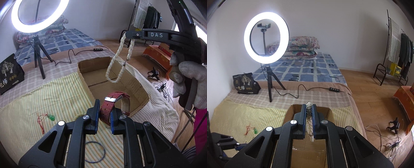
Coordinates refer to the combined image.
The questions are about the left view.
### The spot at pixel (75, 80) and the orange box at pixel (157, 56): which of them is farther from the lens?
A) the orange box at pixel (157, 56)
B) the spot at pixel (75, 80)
A

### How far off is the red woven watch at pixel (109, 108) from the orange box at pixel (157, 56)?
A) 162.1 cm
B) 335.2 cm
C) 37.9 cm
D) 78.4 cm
A

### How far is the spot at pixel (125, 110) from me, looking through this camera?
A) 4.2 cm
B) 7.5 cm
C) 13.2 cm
C

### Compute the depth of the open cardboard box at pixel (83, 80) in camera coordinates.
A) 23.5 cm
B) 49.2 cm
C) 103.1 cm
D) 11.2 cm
A

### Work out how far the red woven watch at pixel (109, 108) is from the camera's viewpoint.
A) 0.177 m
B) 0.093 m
B

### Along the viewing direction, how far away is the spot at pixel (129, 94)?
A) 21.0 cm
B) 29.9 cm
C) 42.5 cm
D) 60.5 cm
B

